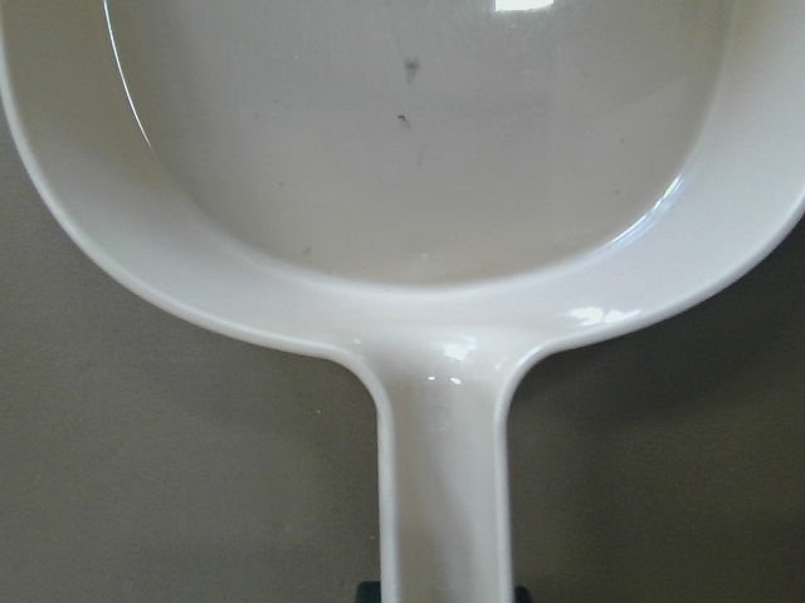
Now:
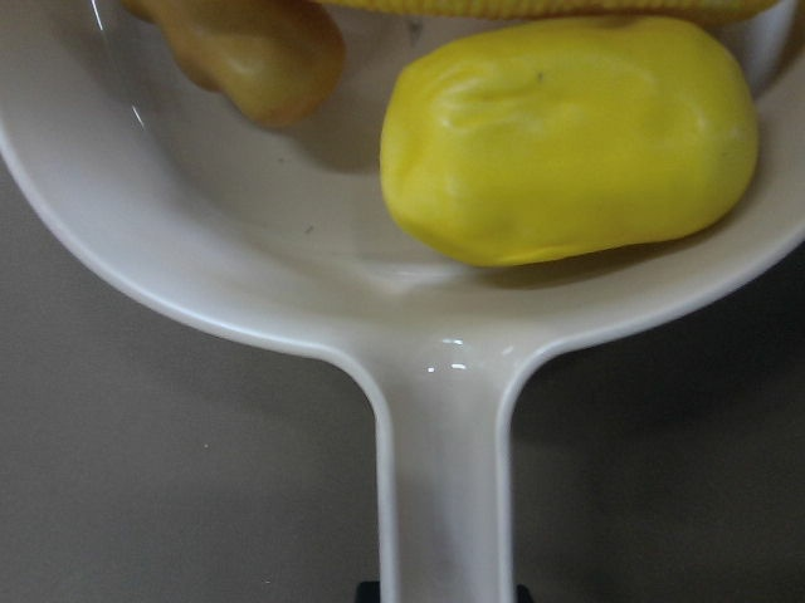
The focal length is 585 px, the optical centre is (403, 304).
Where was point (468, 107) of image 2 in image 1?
out of view
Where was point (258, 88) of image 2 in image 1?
out of view
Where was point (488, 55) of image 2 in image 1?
out of view
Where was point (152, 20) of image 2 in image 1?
out of view
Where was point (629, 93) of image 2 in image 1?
out of view
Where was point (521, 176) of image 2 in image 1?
out of view
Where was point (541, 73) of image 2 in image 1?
out of view
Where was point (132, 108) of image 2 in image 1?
out of view
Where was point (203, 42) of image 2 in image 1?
out of view
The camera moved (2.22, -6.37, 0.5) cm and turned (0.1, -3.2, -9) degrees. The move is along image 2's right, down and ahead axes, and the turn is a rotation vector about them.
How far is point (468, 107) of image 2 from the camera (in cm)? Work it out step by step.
Same point in image 1: out of view, so can't triangulate
Depth ≈ 13.4 cm
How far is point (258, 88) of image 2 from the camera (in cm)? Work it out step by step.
Same point in image 1: out of view, so can't triangulate
Depth ≈ 15.9 cm
